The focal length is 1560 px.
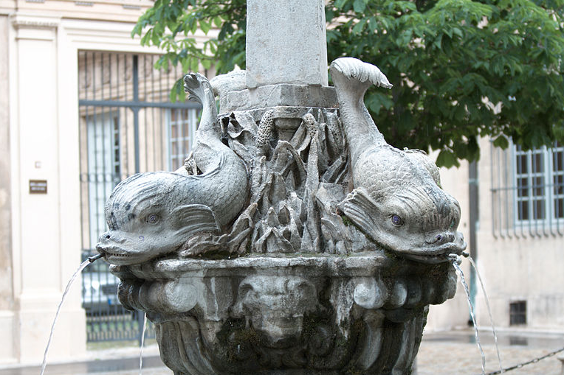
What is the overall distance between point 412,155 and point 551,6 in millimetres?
6312

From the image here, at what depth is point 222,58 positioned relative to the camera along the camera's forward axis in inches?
525

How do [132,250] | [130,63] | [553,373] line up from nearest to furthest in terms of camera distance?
1. [132,250]
2. [553,373]
3. [130,63]

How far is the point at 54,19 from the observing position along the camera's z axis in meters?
20.6

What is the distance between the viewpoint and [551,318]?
966 inches

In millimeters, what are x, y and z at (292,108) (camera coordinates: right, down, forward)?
(55, -408, 8044)

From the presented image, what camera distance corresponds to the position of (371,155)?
758cm

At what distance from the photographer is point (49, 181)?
20.5 meters

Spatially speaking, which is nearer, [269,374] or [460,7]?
[269,374]

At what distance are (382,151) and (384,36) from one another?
515 cm

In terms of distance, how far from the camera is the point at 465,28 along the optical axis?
41.1 feet

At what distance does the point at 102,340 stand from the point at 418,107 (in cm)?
900

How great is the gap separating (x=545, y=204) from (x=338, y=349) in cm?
1801

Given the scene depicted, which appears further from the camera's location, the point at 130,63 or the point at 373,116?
the point at 130,63

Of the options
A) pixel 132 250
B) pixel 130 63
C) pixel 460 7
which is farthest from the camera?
pixel 130 63

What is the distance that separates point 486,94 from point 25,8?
937 centimetres

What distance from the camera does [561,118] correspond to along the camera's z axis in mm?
13754

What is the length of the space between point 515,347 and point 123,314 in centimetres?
547

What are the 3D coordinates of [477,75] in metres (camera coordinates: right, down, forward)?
(1.58, -0.90, 12.51)

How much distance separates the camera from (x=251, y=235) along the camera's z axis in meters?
7.57

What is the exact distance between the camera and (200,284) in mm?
7294

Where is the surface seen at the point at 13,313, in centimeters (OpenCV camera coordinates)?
(-344, 162, 1998)
